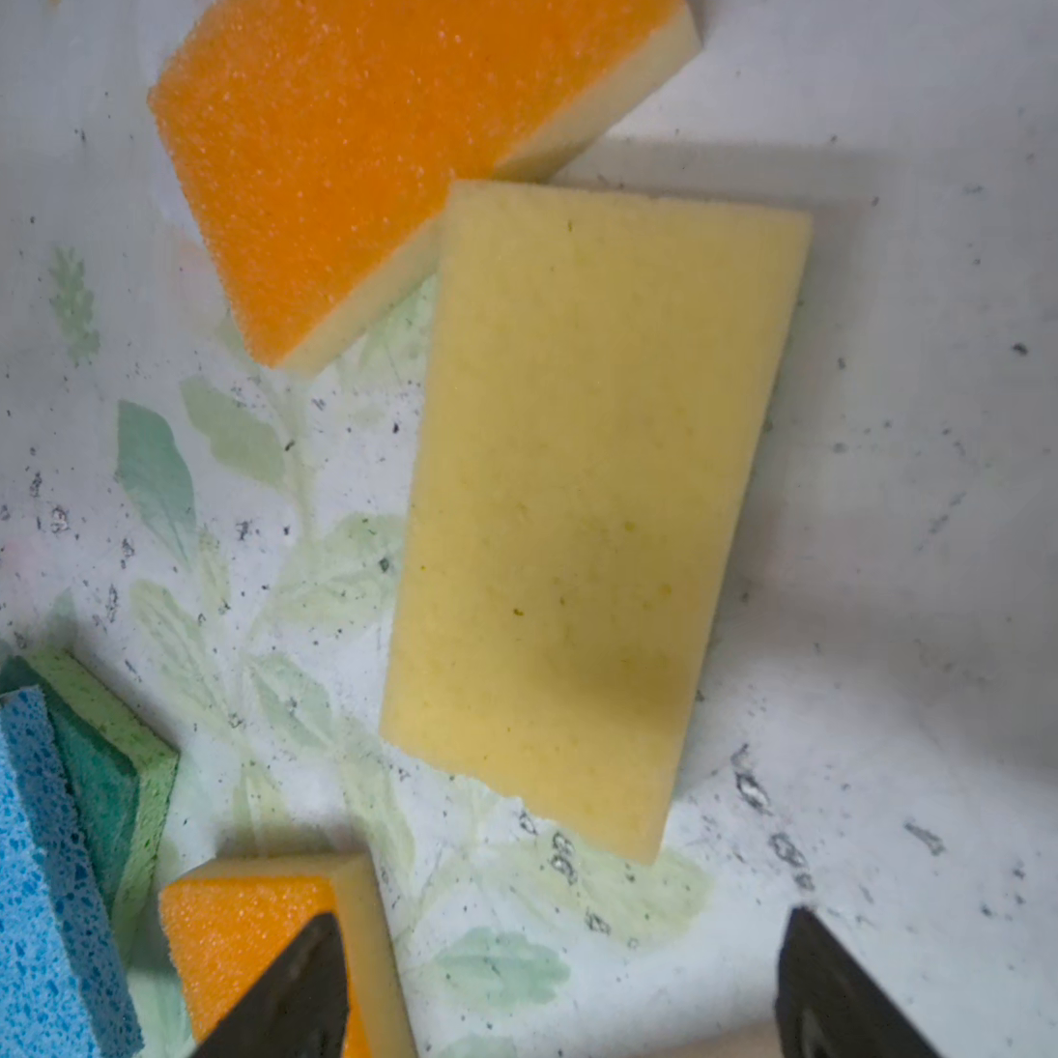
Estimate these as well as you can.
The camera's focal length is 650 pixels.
Suppose the dark green sponge at pixel (118, 761) is dragged straight away from the yellow foam sponge at pixel (614, 306). Which way does it move in the camera's view, left or right?

left

Trimming one side off the image so that the orange sponge at pixel (357, 85) stays in, which side goes, the left or right?

right

To shift a zoomed-in viewing window from the orange sponge at pixel (357, 85) over to the yellow foam sponge at pixel (614, 306), would the window move right or left?

right

Turn the image a quarter turn counterclockwise. Which of the orange sponge at pixel (357, 85) or the yellow foam sponge at pixel (614, 306) would then be further right?

the yellow foam sponge

If someone accidentally deleted half the image and the dark green sponge at pixel (118, 761) vanished, which half went, right or left?

left

If a depth map placed the orange sponge at pixel (357, 85) at the distance where the dark green sponge at pixel (118, 761) really is, would the mapped distance for the orange sponge at pixel (357, 85) be too low or too high?

too high

